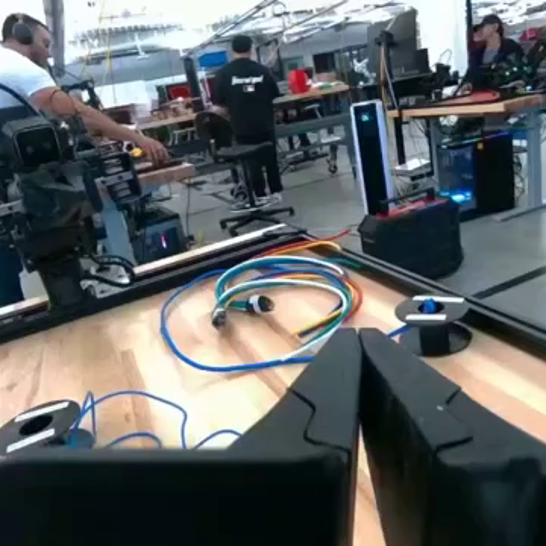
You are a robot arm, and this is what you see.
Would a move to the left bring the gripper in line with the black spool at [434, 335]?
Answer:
no
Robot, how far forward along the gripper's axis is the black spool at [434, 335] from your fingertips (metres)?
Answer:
0.301 metres
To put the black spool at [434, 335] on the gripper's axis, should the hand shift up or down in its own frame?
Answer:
down
